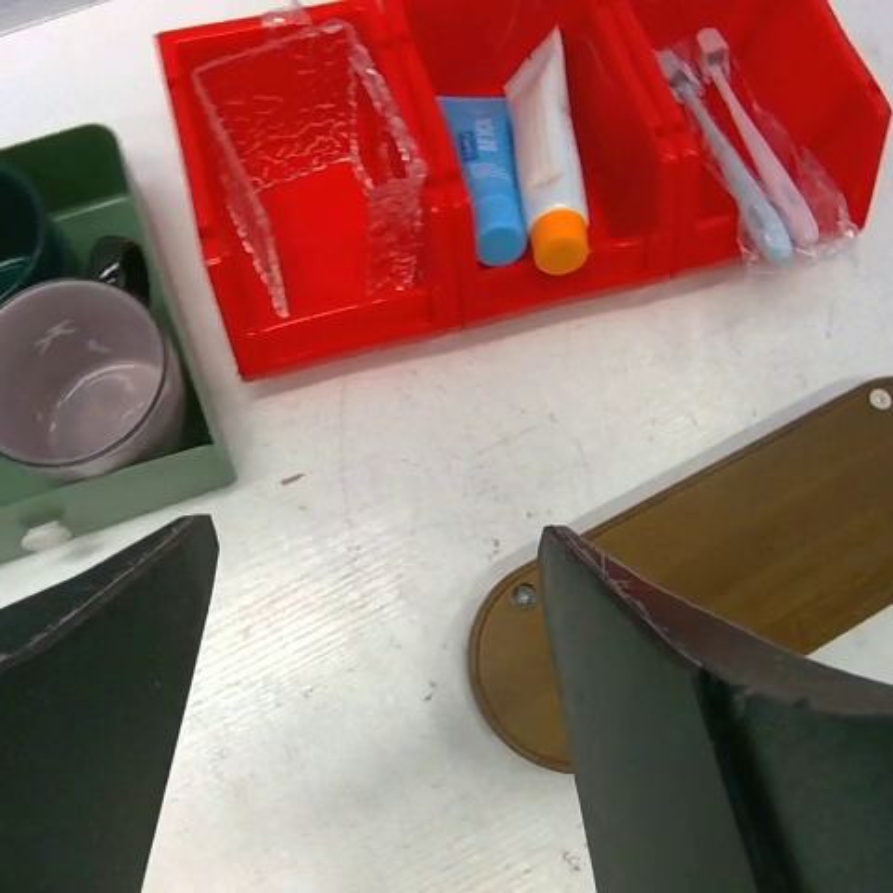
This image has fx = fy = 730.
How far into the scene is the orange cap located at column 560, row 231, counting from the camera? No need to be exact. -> 36 centimetres
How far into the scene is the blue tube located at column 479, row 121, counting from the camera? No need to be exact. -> 43 centimetres
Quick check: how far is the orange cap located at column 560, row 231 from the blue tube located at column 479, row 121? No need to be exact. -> 11 centimetres
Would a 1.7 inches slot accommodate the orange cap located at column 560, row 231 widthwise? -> yes
